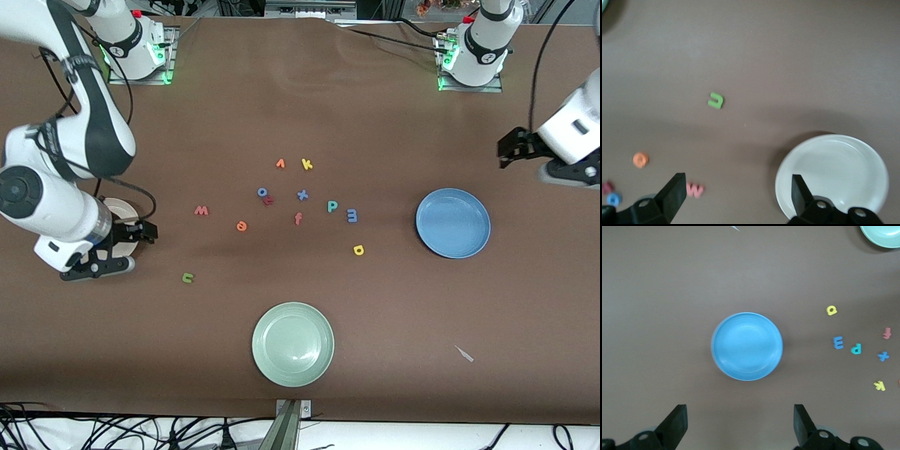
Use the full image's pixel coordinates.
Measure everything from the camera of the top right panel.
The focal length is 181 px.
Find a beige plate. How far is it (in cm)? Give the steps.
Position in the image: (835, 173)
Opposite edges: (775, 178), (887, 171)
Span in the image = sqrt((887 - 775)^2 + (178 - 171)^2) = 112 px
Real span: about 19.6 cm
Distance = focal length * real span / span in the image = 181 * 19.6 / 112 = 31.7 cm
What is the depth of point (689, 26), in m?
0.305
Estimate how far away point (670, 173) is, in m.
0.358
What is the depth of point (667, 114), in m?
0.336
